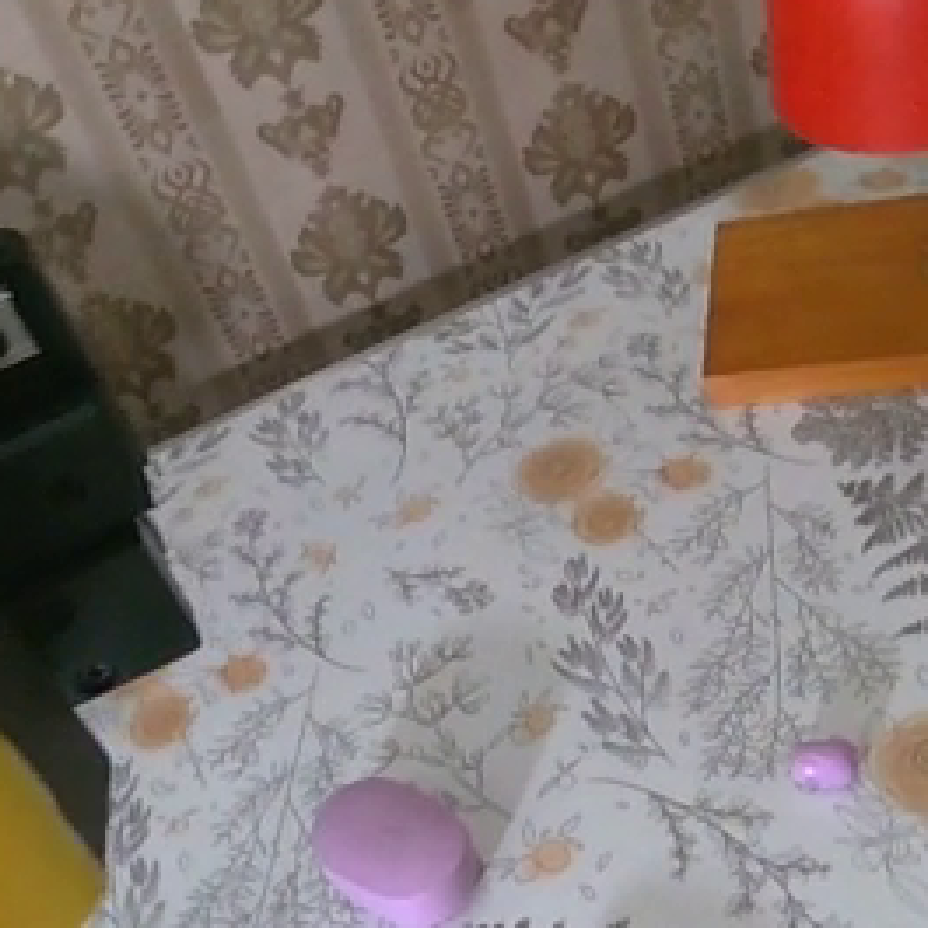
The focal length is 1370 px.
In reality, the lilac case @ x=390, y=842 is 0.06 m wide.
